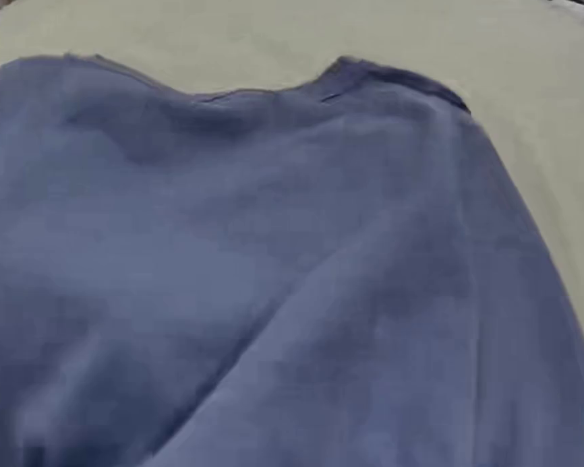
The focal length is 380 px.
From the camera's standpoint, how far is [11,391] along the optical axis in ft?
0.362

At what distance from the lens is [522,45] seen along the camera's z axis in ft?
1.103

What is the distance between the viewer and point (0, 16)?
0.424 metres

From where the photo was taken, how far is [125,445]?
0.109 meters

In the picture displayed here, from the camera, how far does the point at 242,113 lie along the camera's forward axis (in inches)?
7.84

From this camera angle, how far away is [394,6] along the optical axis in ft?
1.162

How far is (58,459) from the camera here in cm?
9.9

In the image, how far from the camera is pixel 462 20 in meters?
0.355

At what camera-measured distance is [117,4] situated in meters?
0.356
